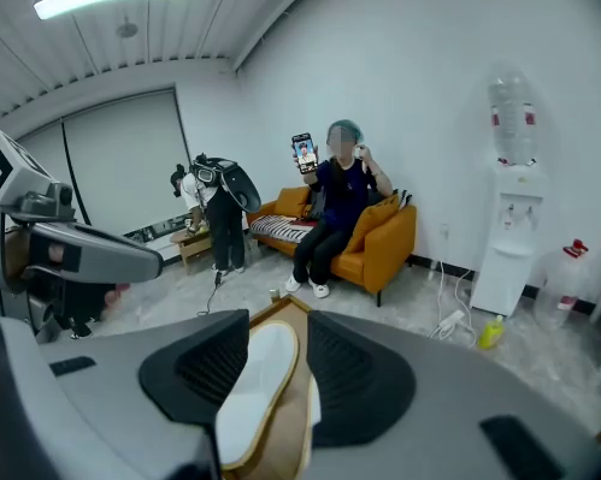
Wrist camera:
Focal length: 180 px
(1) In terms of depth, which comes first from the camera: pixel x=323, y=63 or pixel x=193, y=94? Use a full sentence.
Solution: Comparing how far pixel x=323, y=63 and pixel x=193, y=94 are from the camera, the nearer is pixel x=323, y=63.
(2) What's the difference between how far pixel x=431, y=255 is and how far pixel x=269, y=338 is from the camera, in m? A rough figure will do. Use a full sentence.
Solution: Along the depth axis, pixel x=431, y=255 lies beyond pixel x=269, y=338 by 1.0m.
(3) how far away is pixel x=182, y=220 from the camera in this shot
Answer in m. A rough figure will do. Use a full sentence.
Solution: Seen from the camera, pixel x=182, y=220 lies at a depth of 2.4m.
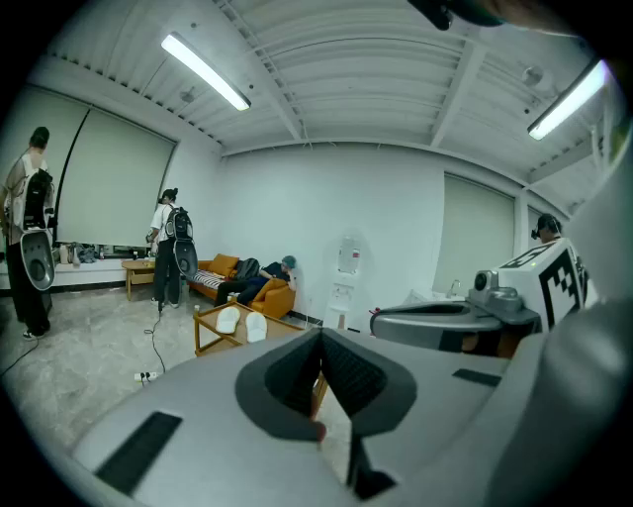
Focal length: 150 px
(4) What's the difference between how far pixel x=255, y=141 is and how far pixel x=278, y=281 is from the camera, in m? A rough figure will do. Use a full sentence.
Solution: Along the depth axis, pixel x=255, y=141 lies beyond pixel x=278, y=281 by 0.5m.
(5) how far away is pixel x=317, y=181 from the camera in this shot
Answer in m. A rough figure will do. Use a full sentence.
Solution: Seen from the camera, pixel x=317, y=181 lies at a depth of 2.0m.
